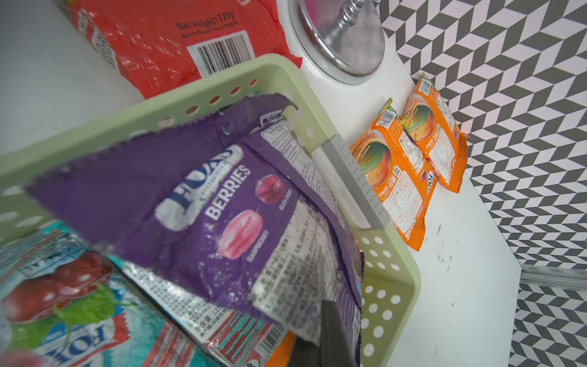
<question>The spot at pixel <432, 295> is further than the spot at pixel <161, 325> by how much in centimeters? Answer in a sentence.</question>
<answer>The depth of the spot at pixel <432, 295> minus the depth of the spot at pixel <161, 325> comes out to 20.8 cm.</answer>
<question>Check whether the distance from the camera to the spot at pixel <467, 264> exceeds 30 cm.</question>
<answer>Yes</answer>
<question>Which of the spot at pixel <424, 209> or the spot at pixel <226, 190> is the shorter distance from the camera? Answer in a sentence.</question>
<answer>Of the spot at pixel <424, 209> and the spot at pixel <226, 190>, nearest the camera position is the spot at pixel <226, 190>.</answer>
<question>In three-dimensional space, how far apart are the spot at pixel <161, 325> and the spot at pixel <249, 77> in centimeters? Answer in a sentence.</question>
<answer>The spot at pixel <161, 325> and the spot at pixel <249, 77> are 16.2 cm apart.</answer>
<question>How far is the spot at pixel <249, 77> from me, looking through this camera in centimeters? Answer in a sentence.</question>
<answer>The distance between the lens and the spot at pixel <249, 77> is 14.6 cm.</answer>
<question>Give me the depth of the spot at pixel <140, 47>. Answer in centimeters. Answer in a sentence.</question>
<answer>The distance between the lens and the spot at pixel <140, 47> is 13.0 cm.</answer>
